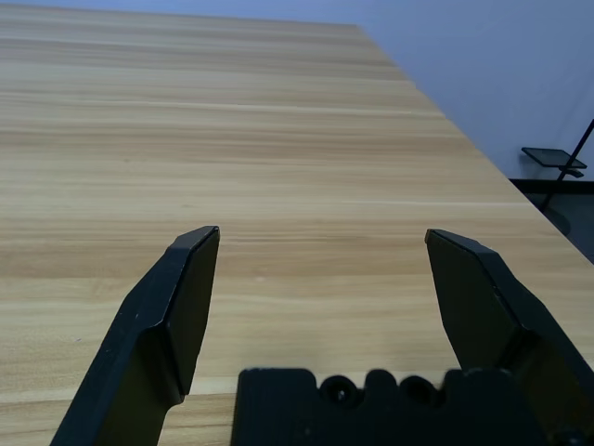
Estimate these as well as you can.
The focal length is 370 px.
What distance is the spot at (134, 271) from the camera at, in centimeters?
24.6
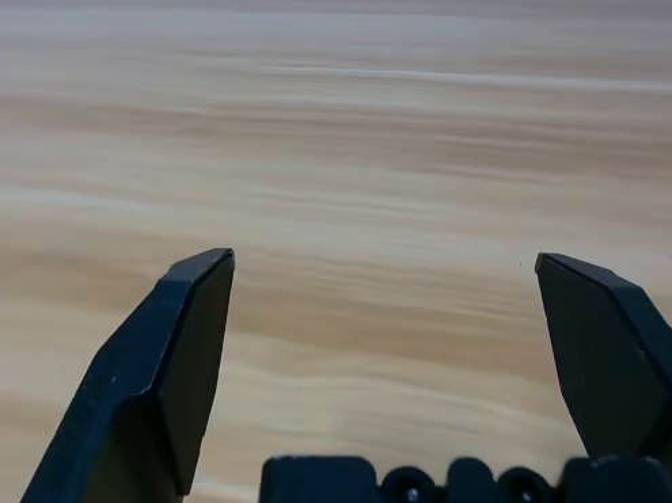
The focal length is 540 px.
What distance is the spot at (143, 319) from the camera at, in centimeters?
9.3
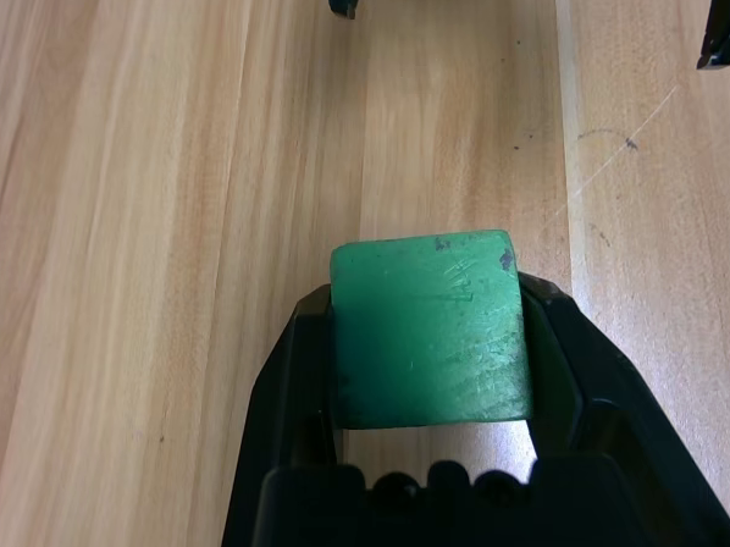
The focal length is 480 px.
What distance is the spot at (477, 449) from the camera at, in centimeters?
17.4
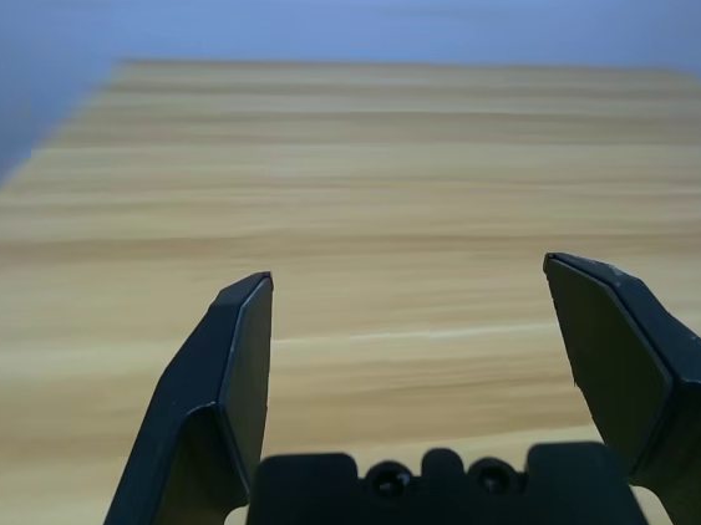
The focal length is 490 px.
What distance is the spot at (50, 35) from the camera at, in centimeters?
80.2
